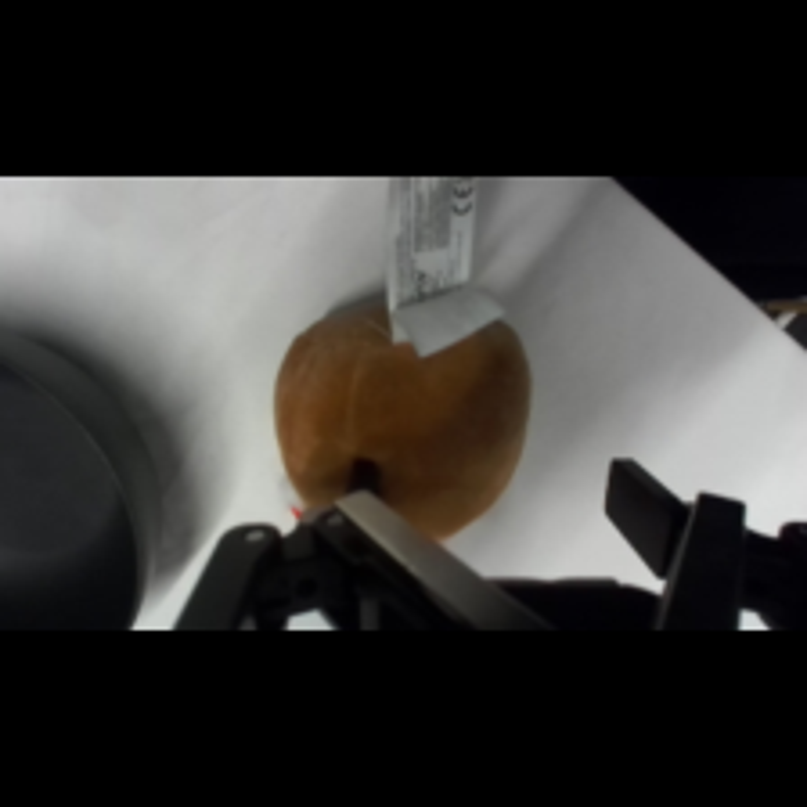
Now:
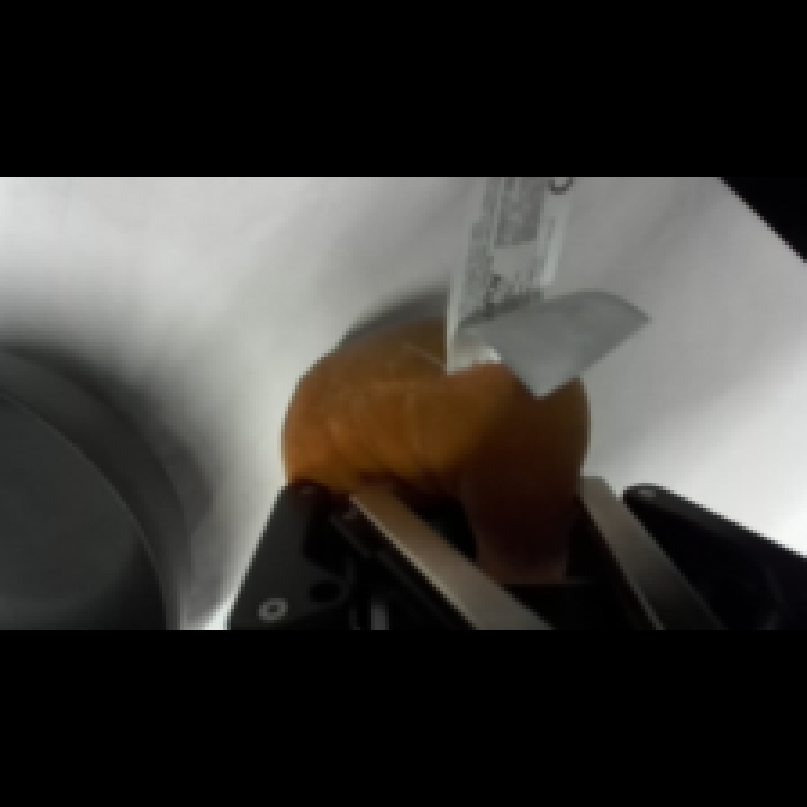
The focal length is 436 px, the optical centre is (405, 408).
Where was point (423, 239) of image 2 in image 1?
[356, 233]
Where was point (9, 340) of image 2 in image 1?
[4, 322]
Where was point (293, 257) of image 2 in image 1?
[246, 249]
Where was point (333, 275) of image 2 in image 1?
[280, 264]
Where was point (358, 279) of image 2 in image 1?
[302, 267]
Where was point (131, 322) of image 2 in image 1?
[109, 306]
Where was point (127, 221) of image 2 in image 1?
[104, 220]
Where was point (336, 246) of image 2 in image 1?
[282, 239]
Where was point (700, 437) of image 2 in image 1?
[605, 402]
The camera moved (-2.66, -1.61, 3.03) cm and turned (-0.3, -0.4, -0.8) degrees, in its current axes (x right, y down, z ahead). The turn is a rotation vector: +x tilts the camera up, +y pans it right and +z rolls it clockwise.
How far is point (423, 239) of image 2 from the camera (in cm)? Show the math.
Same point in image 1: (356, 233)
Lens distortion: small
Corrected for the turn = (356, 233) rotated by (0.3, 0.4, 0.8) degrees = (361, 230)
Shift in x = 361 - 423 = -62 px
Pixels from centre = 361 - 405 = -44 px
Depth = (focal length * move right - pixels from centre * move ahead) / shift = (436 * (-2.66) - (-44) * 3.03) / (-62) = (-1159.76 - (-133.32)) / (-62) = -1026.44 / (-62) = 16.6 cm
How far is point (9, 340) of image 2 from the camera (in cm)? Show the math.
Same point in image 1: (4, 322)
Lens distortion: small
Corrected for the turn = (4, 322) rotated by (0.3, 0.4, 0.8) degrees = (10, 315)
Shift in y = 315 - 340 = -25 px
Pixels from centre = 315 - 408 = -93 px
Depth = (focal length * move down - pixels from centre * move ahead) / shift = (436 * (-1.61) - (-93) * 3.03) / (-25) = (-701.96 - (-281.79)) / (-25) = -420.17 / (-25) = 16.8 cm
